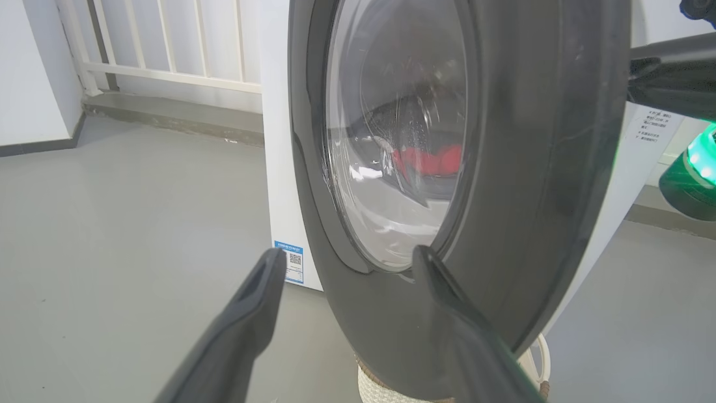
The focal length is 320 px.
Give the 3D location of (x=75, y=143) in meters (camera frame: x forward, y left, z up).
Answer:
(1.391, 1.281, 0.267)

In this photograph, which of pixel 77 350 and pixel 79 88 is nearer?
pixel 77 350

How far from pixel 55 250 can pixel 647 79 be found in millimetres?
1161

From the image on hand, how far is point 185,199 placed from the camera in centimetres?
106.3

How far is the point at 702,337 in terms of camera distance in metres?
0.729

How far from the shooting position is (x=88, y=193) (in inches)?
41.33

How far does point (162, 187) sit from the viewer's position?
1.119 metres

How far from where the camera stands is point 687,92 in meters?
0.134

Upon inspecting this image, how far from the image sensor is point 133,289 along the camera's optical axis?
2.329ft

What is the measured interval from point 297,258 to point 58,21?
1.678 m

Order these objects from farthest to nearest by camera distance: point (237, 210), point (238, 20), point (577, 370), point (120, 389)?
point (238, 20) → point (237, 210) → point (577, 370) → point (120, 389)

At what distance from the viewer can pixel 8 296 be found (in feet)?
2.144

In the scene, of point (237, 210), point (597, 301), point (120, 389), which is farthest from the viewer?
point (237, 210)

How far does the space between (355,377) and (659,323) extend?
0.791 meters

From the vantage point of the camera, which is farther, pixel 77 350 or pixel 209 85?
pixel 209 85

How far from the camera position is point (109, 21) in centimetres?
140.8

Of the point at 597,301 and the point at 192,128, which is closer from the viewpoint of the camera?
the point at 597,301

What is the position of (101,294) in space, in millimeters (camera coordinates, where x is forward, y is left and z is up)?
(688, 593, -214)

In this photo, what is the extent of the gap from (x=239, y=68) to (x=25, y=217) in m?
0.918

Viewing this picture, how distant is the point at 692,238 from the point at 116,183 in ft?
7.002

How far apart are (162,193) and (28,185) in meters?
0.503

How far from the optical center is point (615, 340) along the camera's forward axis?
2.317 ft

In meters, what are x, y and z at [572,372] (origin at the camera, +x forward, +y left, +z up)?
(0.623, -0.443, -0.351)
